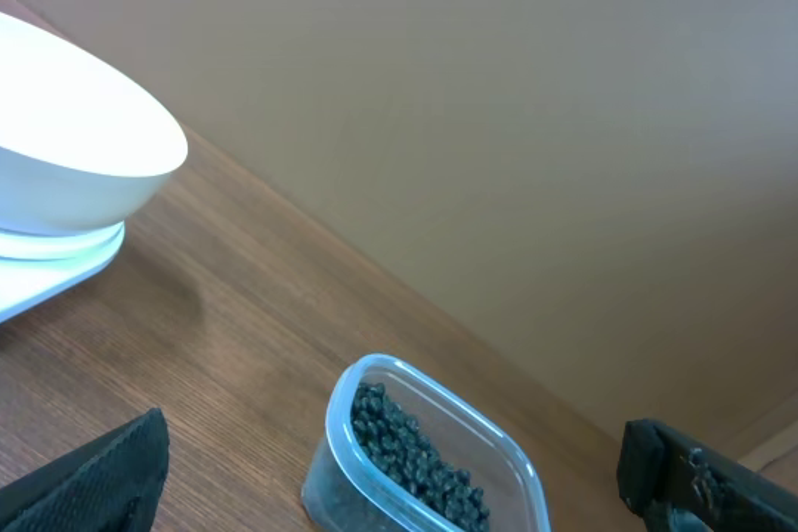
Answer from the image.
Query: How far is the scale at (59, 142) from where the picture was taken? I need it in inches. No need to be exact. Leave out the unit.
Result: 13
Query: how much do we shift the wrist sideways to center the fingers on the scale at (59, 142)
I need it in inches. No need to be exact. Leave out the unit. Positive means left.
Result: +10
Query: In its own camera frame, must the tool tip rise or drop to point straight at the scale at (59, 142)?
Result: up
